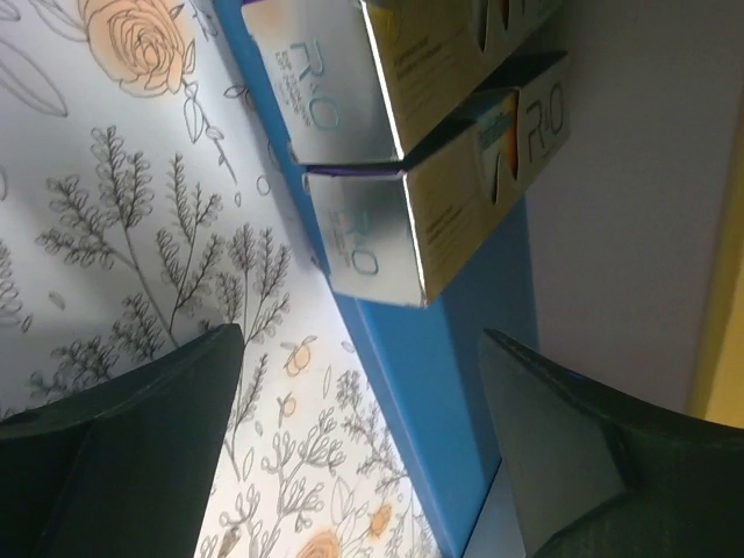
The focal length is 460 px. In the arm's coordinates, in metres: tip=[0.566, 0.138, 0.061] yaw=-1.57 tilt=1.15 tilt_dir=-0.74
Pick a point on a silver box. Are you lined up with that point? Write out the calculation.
Silver box: pixel (367, 74)
Spot straight below the gripper: (276, 323)
Error right in the picture ≈ -0.018 m, after correcting for the viewing angle (in raw pixels, the point is right of the landing spot)
Error up in the picture ≈ 0.075 m
Picture right, in the arm's axes = (cos(yaw), sin(yaw)) = (cos(-1.57), sin(-1.57)) = (0.001, -1.000)
Picture up, in the arm's axes = (-sin(yaw), cos(yaw)) = (1.000, 0.001)
Move = error right * picture right + error up * picture up = -0.018 * (0.001, -1.000) + 0.075 * (1.000, 0.001) = (0.075, 0.018) m
Target = tip + move = (0.566, 0.138) + (0.075, 0.018) = (0.641, 0.156) m
Distance to move = sqrt(0.075^2 + 0.018^2) = 0.077 m
Lined up (within 0.02 m)? 0.077 >= 0.02, so no
